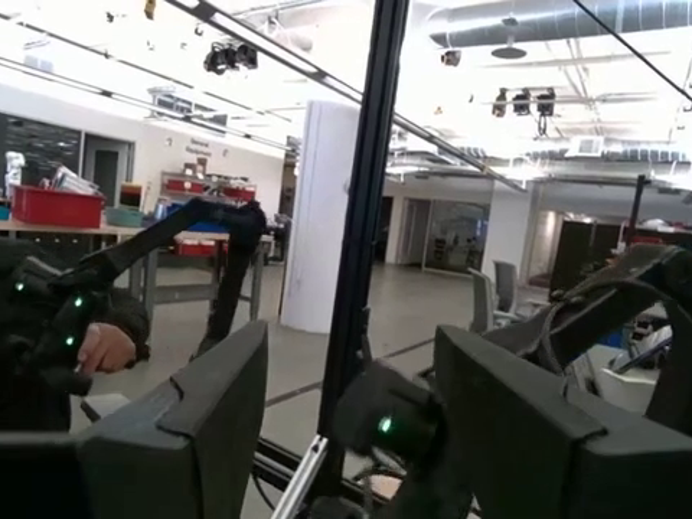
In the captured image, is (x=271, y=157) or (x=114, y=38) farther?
(x=271, y=157)

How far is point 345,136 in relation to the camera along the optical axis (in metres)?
4.109

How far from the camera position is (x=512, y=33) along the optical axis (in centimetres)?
302.5

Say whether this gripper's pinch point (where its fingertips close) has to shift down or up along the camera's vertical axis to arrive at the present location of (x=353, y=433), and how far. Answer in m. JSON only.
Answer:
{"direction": "down", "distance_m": 0.119}

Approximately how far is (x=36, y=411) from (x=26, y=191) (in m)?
2.260

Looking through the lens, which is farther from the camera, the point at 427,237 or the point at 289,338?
the point at 427,237

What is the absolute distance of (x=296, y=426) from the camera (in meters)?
2.651

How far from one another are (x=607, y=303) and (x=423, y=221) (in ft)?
16.336

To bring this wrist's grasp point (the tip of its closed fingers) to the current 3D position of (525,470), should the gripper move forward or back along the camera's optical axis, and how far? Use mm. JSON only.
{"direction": "back", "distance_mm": 39}

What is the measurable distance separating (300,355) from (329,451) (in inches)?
131.53

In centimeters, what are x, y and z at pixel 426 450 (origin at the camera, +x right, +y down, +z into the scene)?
(6.4, 15.5, 38.3)

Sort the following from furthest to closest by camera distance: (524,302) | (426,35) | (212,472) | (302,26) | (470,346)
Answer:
(524,302)
(302,26)
(426,35)
(470,346)
(212,472)

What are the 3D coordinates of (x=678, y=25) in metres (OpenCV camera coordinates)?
(1.992, -1.411, 2.963)

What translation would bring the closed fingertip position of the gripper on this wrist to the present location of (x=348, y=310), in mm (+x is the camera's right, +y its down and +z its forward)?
(0, 49, 509)

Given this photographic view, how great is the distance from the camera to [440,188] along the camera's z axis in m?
5.257

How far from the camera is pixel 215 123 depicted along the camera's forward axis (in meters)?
5.157

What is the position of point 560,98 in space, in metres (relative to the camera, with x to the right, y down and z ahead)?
(1.998, -1.509, 4.534)

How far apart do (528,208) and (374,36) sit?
487.0 centimetres

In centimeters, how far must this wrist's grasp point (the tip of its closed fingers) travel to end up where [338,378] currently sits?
53.8

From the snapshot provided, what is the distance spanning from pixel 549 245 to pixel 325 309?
8.238ft

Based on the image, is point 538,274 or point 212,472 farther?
point 538,274

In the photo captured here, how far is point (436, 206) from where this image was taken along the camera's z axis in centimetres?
530.4

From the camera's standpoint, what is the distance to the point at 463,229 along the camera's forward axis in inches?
207.30

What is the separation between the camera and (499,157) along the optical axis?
5084mm

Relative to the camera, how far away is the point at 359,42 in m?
3.798

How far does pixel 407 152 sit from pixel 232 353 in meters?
5.345

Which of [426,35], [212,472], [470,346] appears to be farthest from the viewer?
[426,35]
